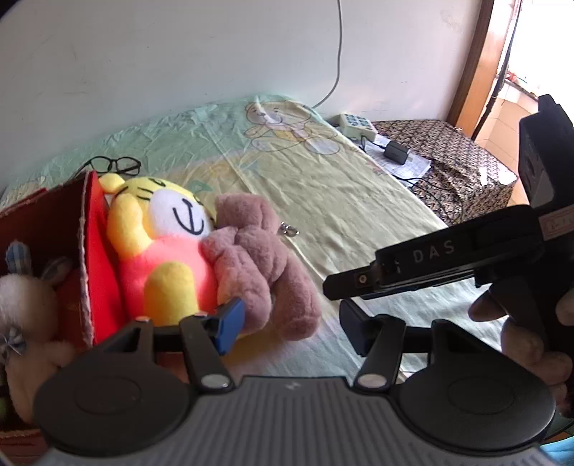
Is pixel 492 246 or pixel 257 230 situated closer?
pixel 492 246

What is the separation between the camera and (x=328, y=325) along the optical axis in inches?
9.45

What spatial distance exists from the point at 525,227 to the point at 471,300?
0.776ft

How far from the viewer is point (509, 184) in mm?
777

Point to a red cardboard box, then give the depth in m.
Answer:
[85, 251], 0.117 m

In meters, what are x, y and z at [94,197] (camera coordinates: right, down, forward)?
(-0.150, -0.031, 0.155)

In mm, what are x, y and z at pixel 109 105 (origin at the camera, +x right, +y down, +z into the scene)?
(-400, -288, 414)

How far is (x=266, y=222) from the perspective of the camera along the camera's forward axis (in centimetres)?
25.5

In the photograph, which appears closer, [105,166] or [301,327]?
[301,327]

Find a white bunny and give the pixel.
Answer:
(21, 297)

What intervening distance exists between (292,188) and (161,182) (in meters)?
0.192

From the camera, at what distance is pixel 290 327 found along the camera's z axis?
0.201 m

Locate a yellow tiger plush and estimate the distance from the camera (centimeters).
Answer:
(161, 244), 17.9 centimeters

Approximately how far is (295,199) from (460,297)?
24.4 centimetres

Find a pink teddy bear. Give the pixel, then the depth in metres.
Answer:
(250, 251), 0.217 metres

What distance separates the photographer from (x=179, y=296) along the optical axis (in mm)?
138

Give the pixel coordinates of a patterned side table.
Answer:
[459,161]

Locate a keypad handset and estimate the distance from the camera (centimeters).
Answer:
[356,123], 69.6 centimeters

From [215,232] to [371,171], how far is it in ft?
0.963

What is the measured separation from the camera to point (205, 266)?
0.643ft

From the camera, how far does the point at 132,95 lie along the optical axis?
0.432 meters

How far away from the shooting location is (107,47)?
32.2cm

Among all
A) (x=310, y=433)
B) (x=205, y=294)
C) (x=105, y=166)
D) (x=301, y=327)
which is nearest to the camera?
(x=310, y=433)
